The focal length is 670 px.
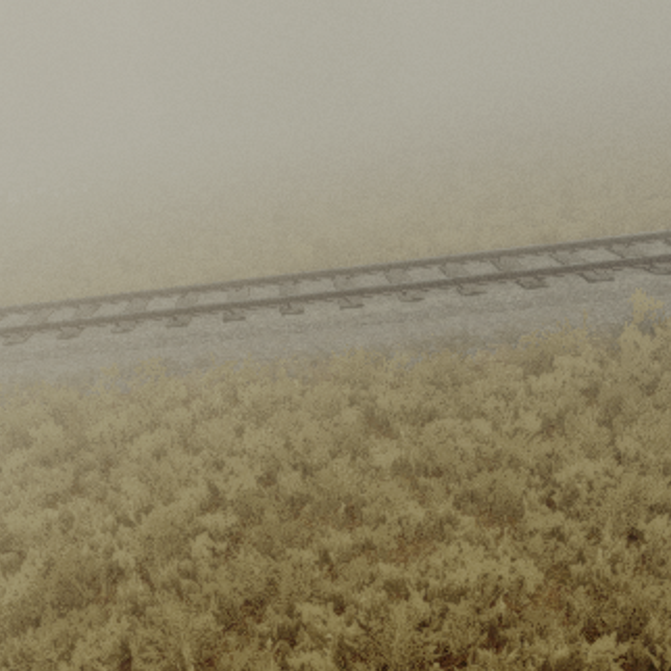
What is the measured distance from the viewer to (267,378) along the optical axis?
34.9ft

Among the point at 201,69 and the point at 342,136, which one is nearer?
the point at 342,136

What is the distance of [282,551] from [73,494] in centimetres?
337

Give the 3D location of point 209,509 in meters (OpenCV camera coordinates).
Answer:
(-1.56, 2.15, 7.89)

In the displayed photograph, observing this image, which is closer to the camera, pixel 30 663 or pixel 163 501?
pixel 30 663

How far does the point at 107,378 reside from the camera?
1104cm

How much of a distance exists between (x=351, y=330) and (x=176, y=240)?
37.8ft

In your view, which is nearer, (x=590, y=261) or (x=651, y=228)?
(x=590, y=261)

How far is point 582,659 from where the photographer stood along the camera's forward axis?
5.31 m

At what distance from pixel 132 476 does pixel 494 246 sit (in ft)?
37.8

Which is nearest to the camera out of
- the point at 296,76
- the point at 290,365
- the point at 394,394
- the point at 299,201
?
the point at 394,394

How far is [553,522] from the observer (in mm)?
6921

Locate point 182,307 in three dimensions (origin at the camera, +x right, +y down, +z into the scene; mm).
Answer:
(-2980, -504, 12832)

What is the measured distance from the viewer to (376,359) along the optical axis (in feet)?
36.8

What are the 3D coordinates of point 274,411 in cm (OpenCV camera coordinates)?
(-92, 113, 966)

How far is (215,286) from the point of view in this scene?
1434 centimetres

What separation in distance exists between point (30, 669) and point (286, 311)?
325 inches

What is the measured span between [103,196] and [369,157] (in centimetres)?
1320

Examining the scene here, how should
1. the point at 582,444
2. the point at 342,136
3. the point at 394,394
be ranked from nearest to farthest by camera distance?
the point at 582,444 < the point at 394,394 < the point at 342,136

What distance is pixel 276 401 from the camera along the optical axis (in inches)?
384

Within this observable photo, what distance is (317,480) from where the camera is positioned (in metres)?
7.48
